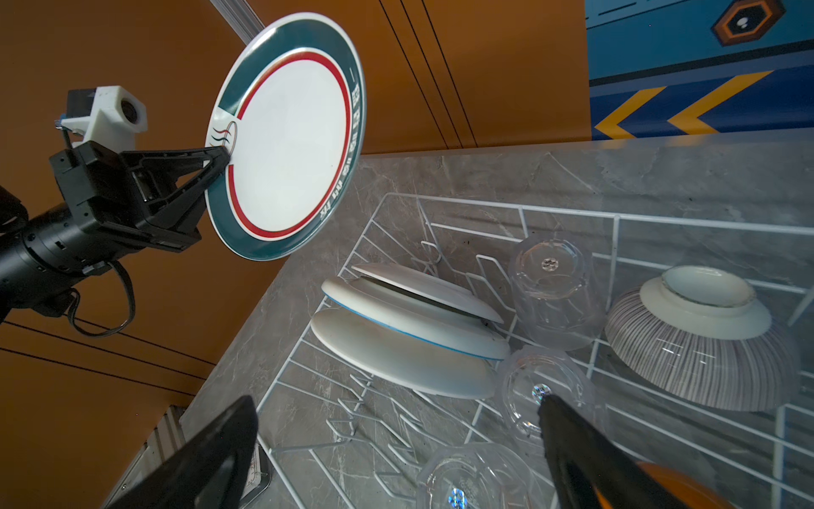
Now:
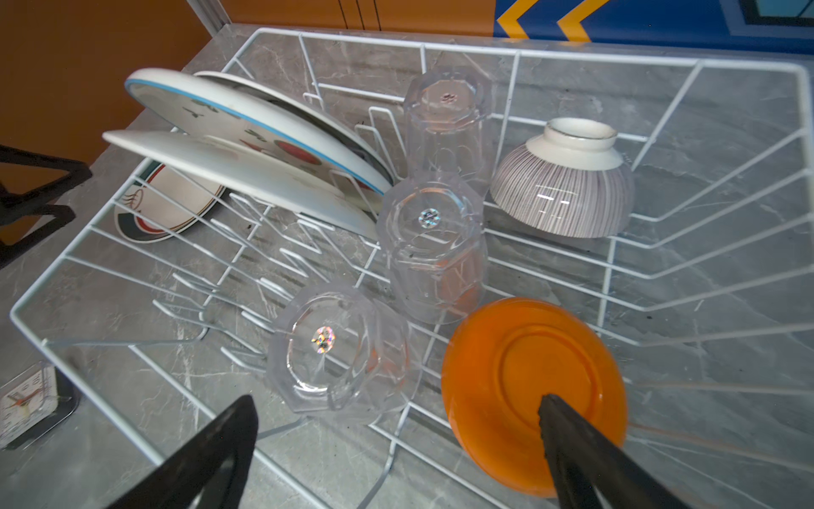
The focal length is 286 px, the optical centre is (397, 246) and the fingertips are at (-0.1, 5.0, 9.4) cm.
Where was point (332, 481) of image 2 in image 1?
out of view
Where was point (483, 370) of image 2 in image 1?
out of view
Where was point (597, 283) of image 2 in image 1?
[766, 453]
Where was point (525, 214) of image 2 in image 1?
[649, 371]
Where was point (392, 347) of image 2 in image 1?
[517, 506]
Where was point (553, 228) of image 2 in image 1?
[686, 393]
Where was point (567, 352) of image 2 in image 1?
out of view
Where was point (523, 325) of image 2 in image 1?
out of view
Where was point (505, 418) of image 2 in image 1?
out of view
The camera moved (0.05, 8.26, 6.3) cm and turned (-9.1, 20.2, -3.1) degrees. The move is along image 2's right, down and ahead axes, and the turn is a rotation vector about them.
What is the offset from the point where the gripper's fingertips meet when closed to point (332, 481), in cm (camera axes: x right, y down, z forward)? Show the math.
Same point in image 1: out of view, so can't triangulate
Estimated depth ≈ 22.5 cm
Right of the camera ≈ -5.1 cm
Down from the camera ≈ 17.4 cm
From the fingertips = (right, down, depth) − fingertips = (-5.1, 17.4, 22.5) − (-0.1, 5.0, 9.4) = (-5.0, 12.4, 13.1) cm
Between the fingers? no
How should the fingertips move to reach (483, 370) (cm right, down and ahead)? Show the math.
Same point in image 1: out of view, so can't triangulate
Estimated depth ≈ 16.9 cm
Right of the camera ≈ 5.1 cm
Down from the camera ≈ 6.9 cm
From the fingertips = (right, down, depth) − fingertips = (5.1, 6.9, 16.9) − (-0.1, 5.0, 9.4) = (5.2, 1.9, 7.5) cm
Between the fingers? no
